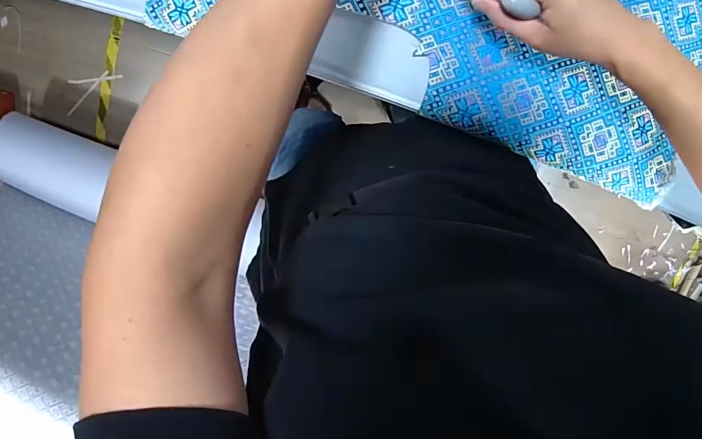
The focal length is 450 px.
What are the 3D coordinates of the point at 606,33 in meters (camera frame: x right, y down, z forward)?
(0.190, -0.142, 0.275)

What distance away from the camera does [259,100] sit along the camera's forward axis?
0.209m

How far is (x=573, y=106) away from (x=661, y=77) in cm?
14.6

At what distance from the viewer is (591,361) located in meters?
0.179

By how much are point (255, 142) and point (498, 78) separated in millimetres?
290

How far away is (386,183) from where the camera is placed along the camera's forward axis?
0.377 meters

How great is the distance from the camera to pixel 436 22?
0.390 meters

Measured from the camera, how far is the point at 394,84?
424 millimetres

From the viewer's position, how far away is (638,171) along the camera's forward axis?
436mm

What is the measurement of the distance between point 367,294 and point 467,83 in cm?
25.5

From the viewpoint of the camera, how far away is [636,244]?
58.95 inches

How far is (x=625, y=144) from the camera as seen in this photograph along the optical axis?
16.68 inches

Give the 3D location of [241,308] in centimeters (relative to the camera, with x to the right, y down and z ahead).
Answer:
(-7.9, 6.4, 30.8)

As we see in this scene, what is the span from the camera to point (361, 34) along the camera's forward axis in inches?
16.16

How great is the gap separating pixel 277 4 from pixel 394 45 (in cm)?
22.4

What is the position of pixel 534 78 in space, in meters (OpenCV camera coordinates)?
(0.182, -0.143, 0.404)
